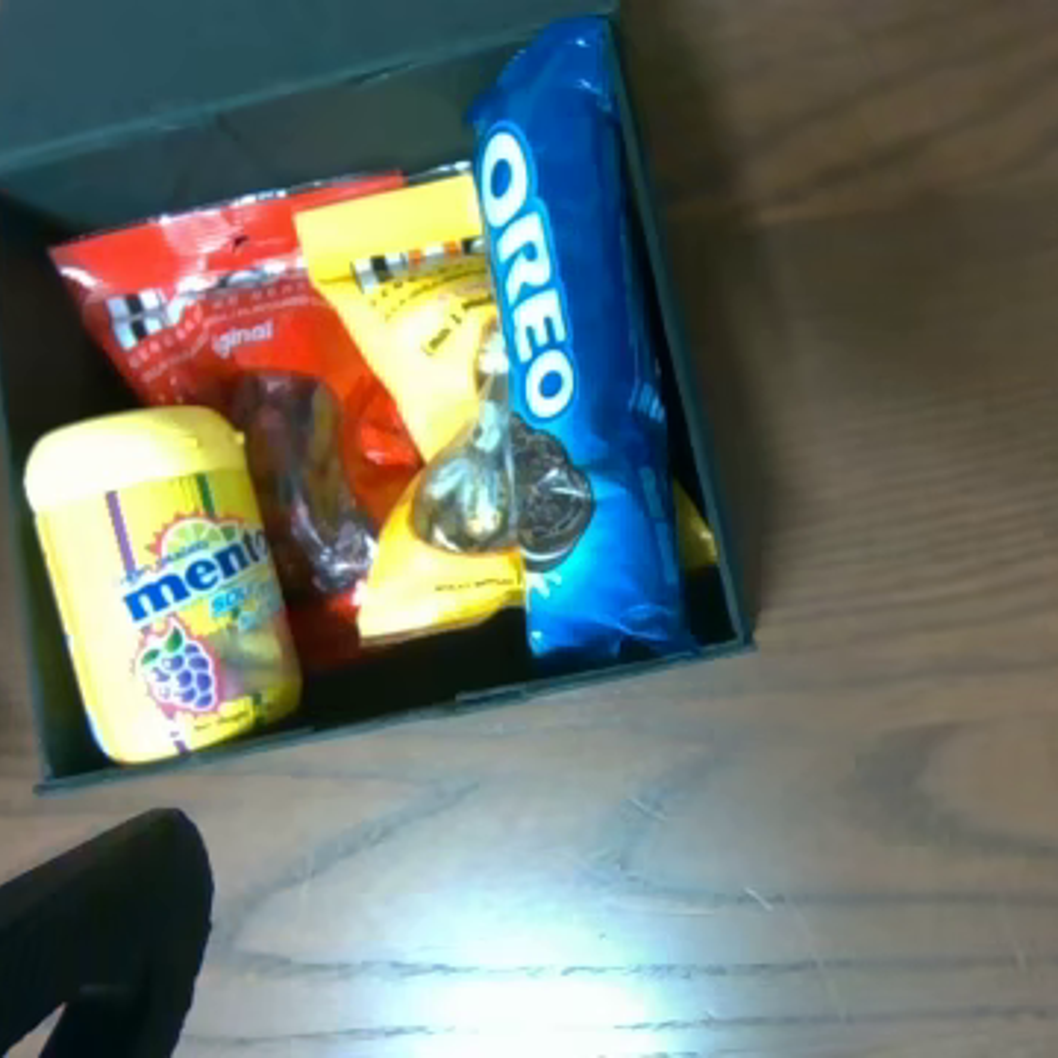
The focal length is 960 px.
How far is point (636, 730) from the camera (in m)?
0.321
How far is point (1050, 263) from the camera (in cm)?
32.6
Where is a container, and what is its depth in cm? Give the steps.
Pixel: (142, 495)
Endpoints: (119, 415), (208, 744)
Size in the image = √((208 - 119)² + (744 - 415)²) = 341 px
Real size ≈ 8.9 cm
Distance = focal length · real size / size in the image = 960 · 8.9 / 341 = 25.1 cm
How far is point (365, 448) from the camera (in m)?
0.311
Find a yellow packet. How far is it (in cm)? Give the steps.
Pixel: (389, 251)
Endpoints: (386, 194), (454, 626)
Size in the image = √((454 - 386)² + (626 - 194)²) = 437 px
Real size ≈ 14.1 cm
Distance = focal length · real size / size in the image = 960 · 14.1 / 437 = 31.0 cm
